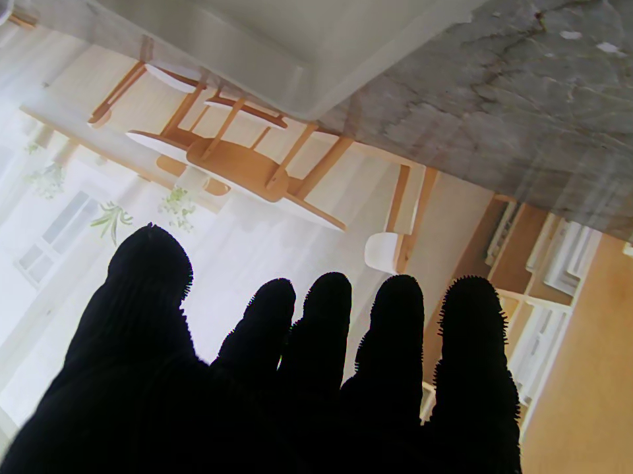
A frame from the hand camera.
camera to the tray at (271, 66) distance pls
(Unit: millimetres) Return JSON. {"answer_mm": 317}
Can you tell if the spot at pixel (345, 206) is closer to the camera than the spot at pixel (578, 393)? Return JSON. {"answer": false}
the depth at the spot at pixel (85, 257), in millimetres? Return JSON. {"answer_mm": 490}
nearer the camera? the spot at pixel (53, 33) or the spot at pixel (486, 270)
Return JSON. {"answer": "spot at pixel (486, 270)"}
